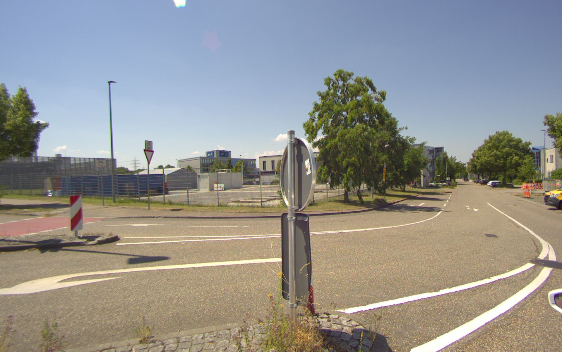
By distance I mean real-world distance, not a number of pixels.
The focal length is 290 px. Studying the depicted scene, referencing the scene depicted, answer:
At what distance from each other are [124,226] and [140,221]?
125 cm

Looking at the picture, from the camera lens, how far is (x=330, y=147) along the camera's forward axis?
19.4 meters

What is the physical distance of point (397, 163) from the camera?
29.7 metres

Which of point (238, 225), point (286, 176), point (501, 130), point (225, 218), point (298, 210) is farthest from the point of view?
point (501, 130)

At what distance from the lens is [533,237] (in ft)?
28.1

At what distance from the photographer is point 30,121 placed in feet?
56.1

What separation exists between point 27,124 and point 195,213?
13.0 m

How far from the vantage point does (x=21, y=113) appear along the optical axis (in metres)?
16.8

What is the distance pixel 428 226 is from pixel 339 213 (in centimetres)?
431

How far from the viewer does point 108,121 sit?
18645mm

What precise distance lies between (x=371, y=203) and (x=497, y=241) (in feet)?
35.8

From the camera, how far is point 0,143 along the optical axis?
15975 mm

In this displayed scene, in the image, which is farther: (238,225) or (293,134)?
(238,225)

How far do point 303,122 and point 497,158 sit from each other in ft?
189

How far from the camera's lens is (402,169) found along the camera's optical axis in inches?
1162

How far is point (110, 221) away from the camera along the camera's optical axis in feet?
32.6

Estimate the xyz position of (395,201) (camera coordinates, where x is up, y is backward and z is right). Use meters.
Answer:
(-1.73, -21.78, 8.46)

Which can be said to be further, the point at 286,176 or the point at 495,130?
the point at 495,130

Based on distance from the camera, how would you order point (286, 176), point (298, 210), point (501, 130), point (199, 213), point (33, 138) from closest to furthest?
1. point (286, 176)
2. point (199, 213)
3. point (298, 210)
4. point (33, 138)
5. point (501, 130)

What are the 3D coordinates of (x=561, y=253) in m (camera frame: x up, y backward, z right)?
(-1.64, -6.51, 6.29)

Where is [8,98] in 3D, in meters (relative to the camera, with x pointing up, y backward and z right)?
(4.53, -17.05, -16.25)

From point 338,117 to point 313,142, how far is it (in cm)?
279

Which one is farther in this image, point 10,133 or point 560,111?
point 560,111
